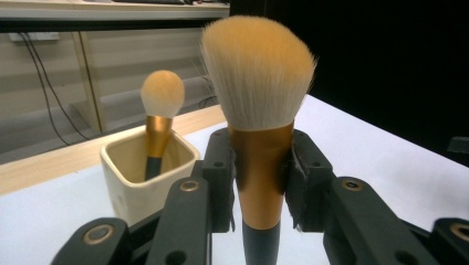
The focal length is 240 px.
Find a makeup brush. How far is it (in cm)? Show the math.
Location: (162, 92)
Opposite edges: (162, 71), (162, 157)
Size in the image = 157 - 71 = 86 px
Real size ≈ 9.4 cm
Distance = focal length × real size / size in the image = 240 × 9.4 / 86 = 26.2 cm
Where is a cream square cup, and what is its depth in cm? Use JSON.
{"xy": [137, 195], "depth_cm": 21.3}
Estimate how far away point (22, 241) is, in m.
0.262
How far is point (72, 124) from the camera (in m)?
1.441
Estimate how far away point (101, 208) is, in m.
0.309
